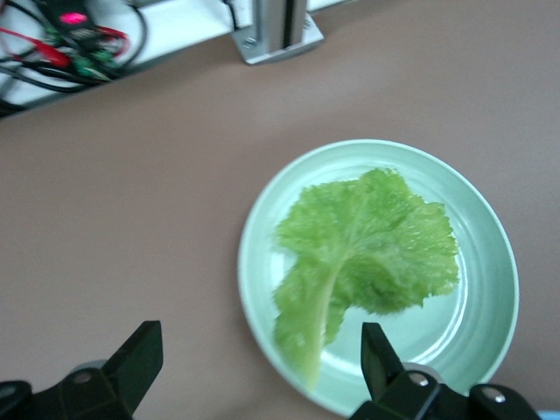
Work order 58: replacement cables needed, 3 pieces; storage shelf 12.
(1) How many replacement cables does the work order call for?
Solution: 3 pieces
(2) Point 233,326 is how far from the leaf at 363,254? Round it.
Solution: 4 inches
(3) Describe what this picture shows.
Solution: A lettuce leaf lies on a round pale green plate on a brownish surface, with black gripper fingers at the bottom edge and a bundle of cables at the top left.
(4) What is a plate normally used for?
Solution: A plate is normally used for holding or serving food.
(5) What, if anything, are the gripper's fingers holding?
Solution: The gripper's fingers are open and aren't holding anything.
